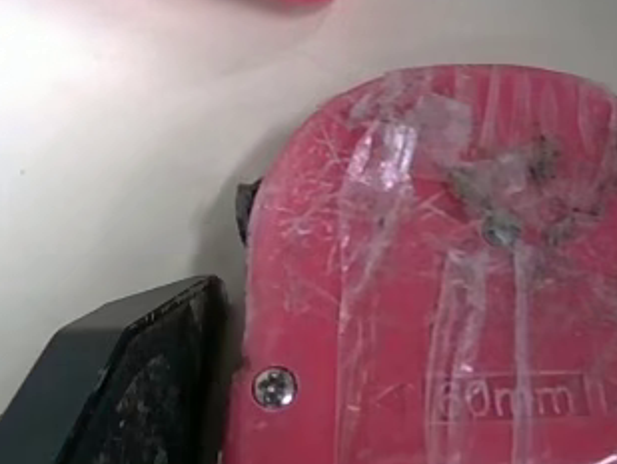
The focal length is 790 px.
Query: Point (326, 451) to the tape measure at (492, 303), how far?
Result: 23 mm
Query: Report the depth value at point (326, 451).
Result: 77 mm
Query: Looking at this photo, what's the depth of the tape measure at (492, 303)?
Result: 83 mm
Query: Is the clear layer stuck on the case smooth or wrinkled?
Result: Wrinkled
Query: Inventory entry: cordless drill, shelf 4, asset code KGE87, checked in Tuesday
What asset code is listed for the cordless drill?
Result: The asset code listed for the cordless drill is KGE87.
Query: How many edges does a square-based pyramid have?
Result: Eight
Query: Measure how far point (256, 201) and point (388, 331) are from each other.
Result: 25 mm
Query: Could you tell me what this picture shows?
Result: A close-up of a worn red case with clear tape stuck over it, resting on a pale surface beside a black gripper finger.
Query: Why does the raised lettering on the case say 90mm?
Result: It doesn't; it says 60mm.
